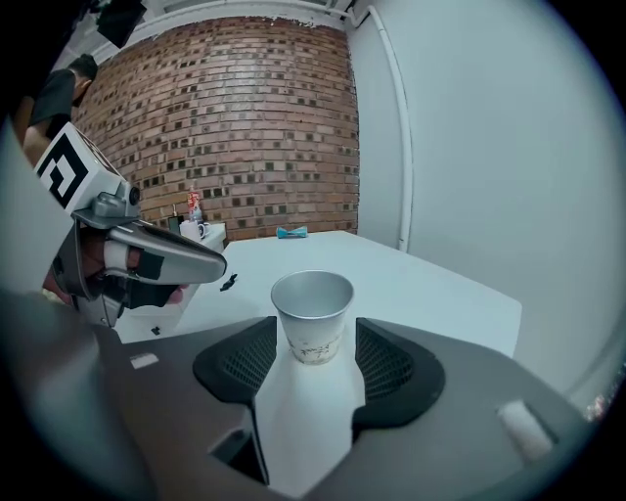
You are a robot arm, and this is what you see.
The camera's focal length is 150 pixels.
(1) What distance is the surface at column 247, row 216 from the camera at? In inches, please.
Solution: Its depth is about 30.1 in.
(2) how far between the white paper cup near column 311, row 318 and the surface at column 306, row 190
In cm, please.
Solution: Estimated: 82.2 cm.
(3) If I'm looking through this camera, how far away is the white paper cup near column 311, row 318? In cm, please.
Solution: The white paper cup near column 311, row 318 sits about 9.4 cm away.
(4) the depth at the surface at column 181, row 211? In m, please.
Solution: Roughly 0.636 m.
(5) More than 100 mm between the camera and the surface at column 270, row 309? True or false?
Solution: True
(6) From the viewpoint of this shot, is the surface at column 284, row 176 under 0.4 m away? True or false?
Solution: False
